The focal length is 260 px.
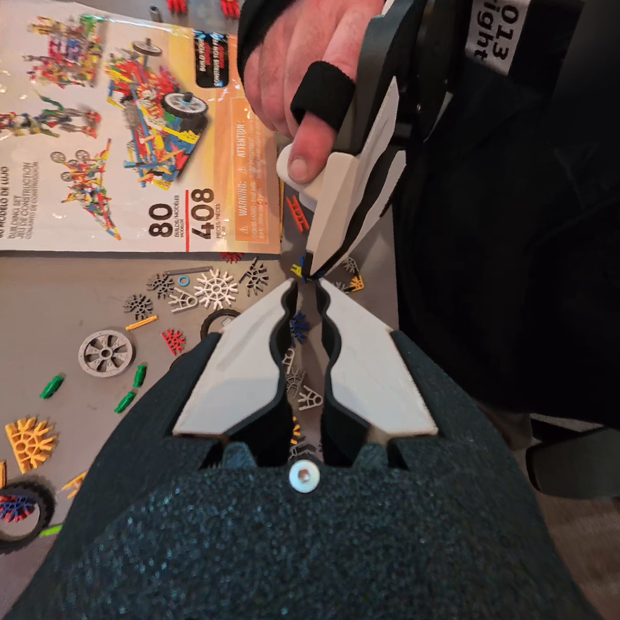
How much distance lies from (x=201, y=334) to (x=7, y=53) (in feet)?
0.990

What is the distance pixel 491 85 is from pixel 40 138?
1.280ft

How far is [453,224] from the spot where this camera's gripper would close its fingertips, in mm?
207

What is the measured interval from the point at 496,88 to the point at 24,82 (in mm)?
409

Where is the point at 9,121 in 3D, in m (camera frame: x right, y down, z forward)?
(-0.253, -0.159, 0.219)

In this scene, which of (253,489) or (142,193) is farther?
(142,193)

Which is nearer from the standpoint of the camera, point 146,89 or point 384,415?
point 384,415

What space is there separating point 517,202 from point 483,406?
289 mm

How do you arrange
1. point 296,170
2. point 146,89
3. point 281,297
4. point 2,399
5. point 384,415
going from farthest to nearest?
point 146,89
point 2,399
point 296,170
point 281,297
point 384,415

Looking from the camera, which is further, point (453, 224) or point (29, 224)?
point (453, 224)

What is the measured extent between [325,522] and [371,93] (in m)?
0.150

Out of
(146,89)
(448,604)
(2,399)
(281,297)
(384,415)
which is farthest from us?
(146,89)

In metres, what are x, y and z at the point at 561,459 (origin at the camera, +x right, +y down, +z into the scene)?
(0.378, 0.224, 0.391)

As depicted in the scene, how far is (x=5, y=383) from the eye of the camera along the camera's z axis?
200mm

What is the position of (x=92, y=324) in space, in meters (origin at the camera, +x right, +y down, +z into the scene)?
(-0.183, 0.012, 0.219)

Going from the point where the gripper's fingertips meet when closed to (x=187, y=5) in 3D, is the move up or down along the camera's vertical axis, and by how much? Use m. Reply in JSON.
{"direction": "up", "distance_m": 0.307}

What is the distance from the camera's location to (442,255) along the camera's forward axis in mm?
289

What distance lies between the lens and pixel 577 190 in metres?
0.191

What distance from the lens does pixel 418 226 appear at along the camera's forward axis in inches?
11.95

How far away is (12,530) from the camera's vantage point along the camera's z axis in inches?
7.40

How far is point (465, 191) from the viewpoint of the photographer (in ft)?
0.848

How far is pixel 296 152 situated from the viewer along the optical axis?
13.7 centimetres

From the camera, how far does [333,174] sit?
0.129m

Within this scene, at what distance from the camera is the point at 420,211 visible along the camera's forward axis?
30.1 cm

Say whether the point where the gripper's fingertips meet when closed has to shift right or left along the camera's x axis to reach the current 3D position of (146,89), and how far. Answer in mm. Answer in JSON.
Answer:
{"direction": "left", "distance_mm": 156}

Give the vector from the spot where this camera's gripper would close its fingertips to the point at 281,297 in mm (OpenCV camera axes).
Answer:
(-13, 10, -36)
